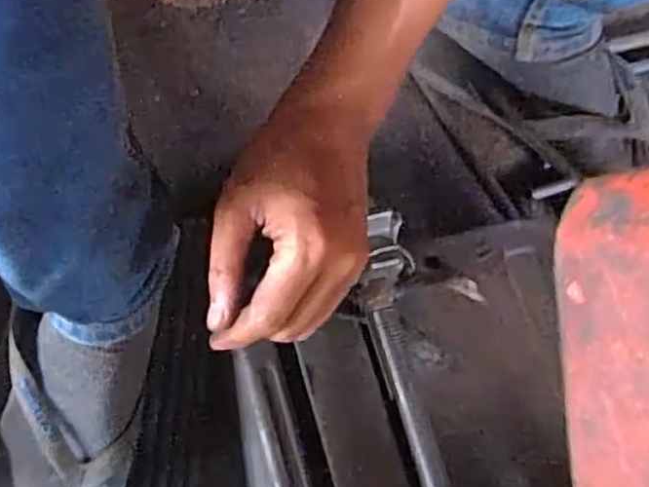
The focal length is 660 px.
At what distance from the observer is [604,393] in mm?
128

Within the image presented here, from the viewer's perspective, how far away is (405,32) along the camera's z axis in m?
0.334

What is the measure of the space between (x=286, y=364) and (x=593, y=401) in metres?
0.323

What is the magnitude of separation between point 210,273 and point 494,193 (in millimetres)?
352

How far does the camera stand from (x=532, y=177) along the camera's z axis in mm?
604

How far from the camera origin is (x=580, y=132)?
0.592 m

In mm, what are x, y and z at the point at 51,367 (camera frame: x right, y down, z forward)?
(-183, 82, 405)

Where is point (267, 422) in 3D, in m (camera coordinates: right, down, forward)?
(-0.040, 0.119, 0.426)

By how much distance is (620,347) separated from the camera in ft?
0.408

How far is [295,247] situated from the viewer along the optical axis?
0.308 metres

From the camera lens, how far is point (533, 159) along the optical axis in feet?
1.986

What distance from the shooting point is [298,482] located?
0.413m

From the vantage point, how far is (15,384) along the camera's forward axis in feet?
1.334

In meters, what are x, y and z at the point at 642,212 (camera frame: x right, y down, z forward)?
(0.050, -0.004, 0.122)

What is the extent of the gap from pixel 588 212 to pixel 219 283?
0.216 m

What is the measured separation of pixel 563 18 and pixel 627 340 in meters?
0.461
